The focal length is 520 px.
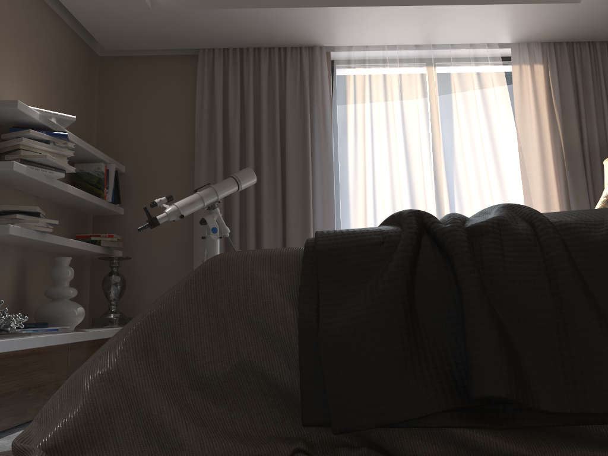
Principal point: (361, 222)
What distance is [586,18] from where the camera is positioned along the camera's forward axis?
12.6 ft

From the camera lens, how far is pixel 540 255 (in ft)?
2.07

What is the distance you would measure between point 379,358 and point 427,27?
3711 millimetres

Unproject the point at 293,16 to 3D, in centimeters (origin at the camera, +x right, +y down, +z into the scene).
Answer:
(-48, -145, 368)

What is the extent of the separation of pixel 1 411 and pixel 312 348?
7.24 ft

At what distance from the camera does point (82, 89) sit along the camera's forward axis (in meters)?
3.86

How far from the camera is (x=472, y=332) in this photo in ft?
1.83

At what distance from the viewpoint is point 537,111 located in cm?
410

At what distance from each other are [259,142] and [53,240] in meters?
1.59

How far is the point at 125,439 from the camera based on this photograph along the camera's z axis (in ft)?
1.96

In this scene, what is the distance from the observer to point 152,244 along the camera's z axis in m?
3.93

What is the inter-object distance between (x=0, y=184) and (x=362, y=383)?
3087 mm

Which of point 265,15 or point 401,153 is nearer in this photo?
point 265,15

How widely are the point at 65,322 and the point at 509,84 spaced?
20507mm

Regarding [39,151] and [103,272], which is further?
[103,272]

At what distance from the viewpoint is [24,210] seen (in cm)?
275

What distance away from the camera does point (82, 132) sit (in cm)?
384

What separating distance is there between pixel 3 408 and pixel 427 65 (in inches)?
136

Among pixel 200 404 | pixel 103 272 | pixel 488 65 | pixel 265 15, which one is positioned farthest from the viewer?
pixel 488 65

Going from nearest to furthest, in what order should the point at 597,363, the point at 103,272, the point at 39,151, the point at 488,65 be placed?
the point at 597,363, the point at 39,151, the point at 103,272, the point at 488,65

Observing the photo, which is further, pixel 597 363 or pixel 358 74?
pixel 358 74

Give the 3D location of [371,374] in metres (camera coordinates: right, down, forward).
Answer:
(0.01, 0.17, 0.58)

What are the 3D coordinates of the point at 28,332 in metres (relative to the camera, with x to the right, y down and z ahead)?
(-1.68, 0.55, 2.63)
